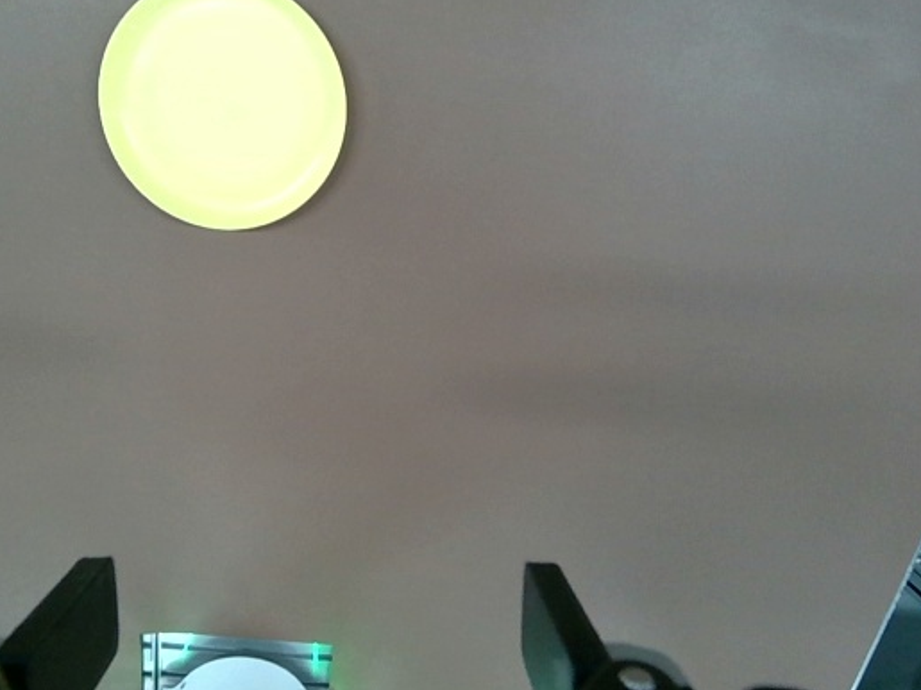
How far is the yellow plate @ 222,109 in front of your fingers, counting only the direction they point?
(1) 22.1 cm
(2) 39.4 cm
2
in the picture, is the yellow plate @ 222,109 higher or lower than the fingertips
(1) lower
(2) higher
2
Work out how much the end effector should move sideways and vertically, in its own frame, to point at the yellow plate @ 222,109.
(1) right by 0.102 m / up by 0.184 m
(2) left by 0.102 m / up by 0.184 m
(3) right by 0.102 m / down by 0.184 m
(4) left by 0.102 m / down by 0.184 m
2
